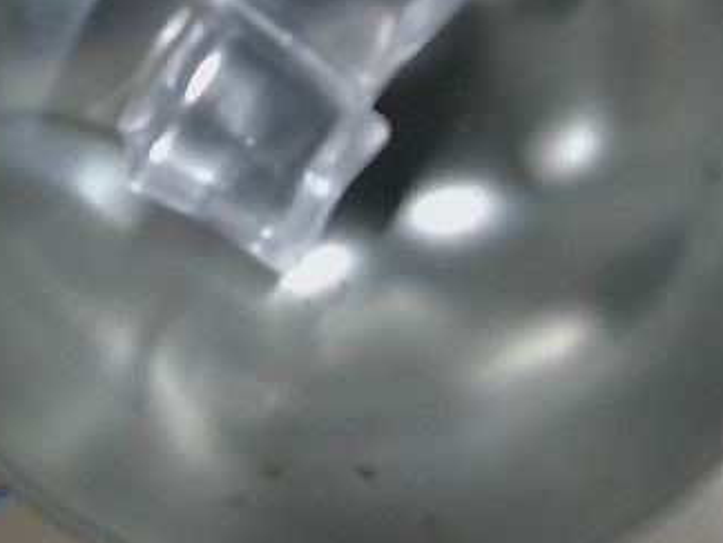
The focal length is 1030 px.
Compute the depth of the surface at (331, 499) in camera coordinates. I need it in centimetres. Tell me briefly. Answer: Looking through the camera, the surface at (331, 499) is about 12.3 cm away.
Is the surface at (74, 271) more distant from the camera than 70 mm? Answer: Yes.
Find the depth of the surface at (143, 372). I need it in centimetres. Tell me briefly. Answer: In camera coordinates, the surface at (143, 372) has a depth of 13.4 cm.
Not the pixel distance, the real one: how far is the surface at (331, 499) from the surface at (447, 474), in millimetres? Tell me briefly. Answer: The Euclidean distance from the surface at (331, 499) to the surface at (447, 474) measures 15 mm.
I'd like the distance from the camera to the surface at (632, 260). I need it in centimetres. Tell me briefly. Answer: In this image, the depth of the surface at (632, 260) is roughly 15.1 cm.
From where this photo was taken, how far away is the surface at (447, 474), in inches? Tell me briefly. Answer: The surface at (447, 474) is at a depth of 5.1 in.
